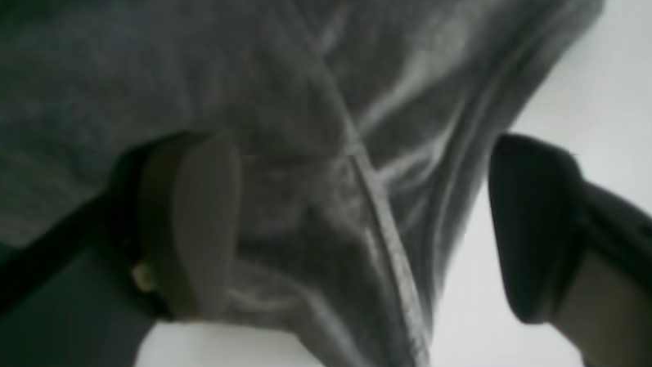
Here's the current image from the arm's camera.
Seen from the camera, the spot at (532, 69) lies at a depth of 18.4 centimetres.
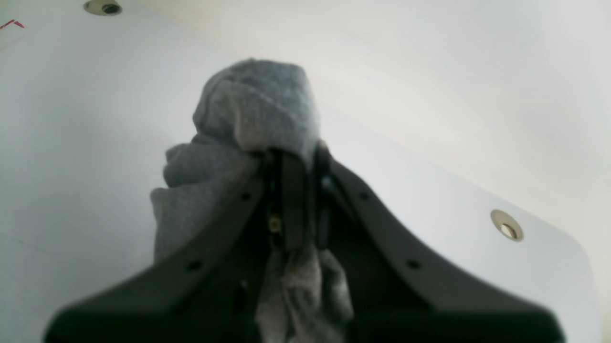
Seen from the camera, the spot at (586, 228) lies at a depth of 54.6 centimetres.
